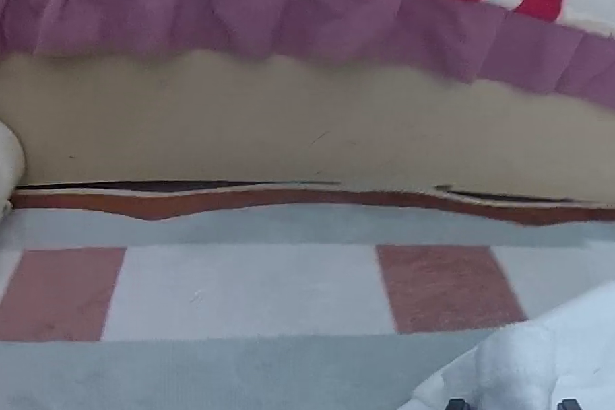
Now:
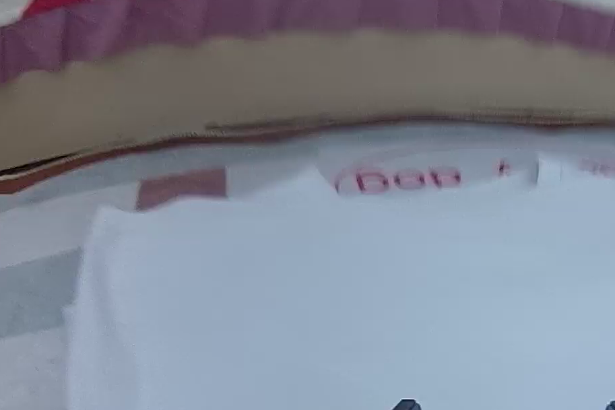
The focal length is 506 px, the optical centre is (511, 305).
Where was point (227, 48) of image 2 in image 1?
[501, 96]
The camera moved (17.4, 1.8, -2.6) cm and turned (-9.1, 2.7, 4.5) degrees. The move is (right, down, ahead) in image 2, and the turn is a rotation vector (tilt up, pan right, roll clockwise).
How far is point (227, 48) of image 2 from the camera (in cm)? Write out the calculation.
In image 1: (501, 96)
Lens distortion: too large to triangulate
Depth ≈ 28.4 cm
